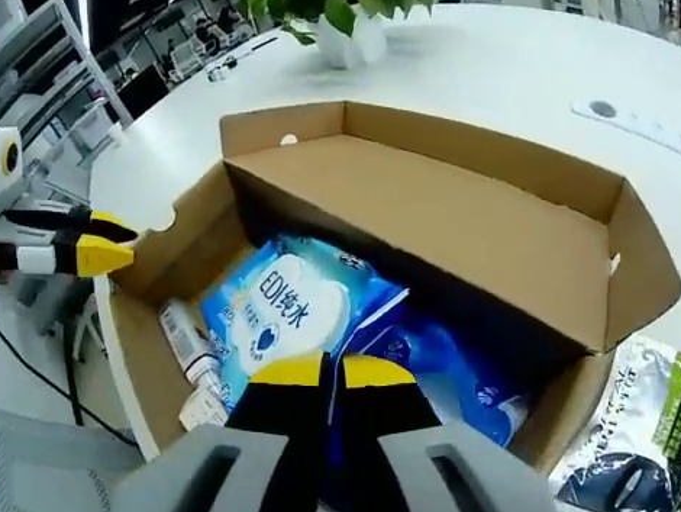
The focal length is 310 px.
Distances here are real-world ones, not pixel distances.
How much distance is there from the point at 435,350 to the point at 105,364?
76.43 inches

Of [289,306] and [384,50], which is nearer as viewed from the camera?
[289,306]

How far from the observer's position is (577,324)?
8.9 centimetres

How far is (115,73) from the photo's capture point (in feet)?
13.080

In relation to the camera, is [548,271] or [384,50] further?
[384,50]

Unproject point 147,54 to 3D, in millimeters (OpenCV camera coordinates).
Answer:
(-3895, -3892, 4188)

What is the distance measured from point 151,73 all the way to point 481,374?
289.5 centimetres

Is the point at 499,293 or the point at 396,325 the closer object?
the point at 499,293

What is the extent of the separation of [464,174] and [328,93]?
0.350 m

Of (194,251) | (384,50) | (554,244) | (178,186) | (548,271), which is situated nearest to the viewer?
(548,271)

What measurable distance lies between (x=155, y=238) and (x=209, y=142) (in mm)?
371

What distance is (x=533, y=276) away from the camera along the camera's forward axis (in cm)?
11.5

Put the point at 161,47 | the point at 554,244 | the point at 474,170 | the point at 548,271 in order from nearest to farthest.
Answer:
the point at 548,271, the point at 554,244, the point at 474,170, the point at 161,47

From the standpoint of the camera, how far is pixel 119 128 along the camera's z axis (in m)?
0.935

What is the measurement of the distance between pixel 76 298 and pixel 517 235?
2.340 metres

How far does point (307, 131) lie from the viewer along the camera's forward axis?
300 mm

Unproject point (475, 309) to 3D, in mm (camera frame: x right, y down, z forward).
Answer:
(57, 24, 119)

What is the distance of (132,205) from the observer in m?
0.498

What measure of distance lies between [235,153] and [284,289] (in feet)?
0.512

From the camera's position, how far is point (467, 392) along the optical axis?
0.396ft

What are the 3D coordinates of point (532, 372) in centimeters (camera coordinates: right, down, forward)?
(8.6, 5.5, 11.1)

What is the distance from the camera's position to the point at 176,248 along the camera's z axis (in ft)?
0.810

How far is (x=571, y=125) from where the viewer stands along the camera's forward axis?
9.84 inches
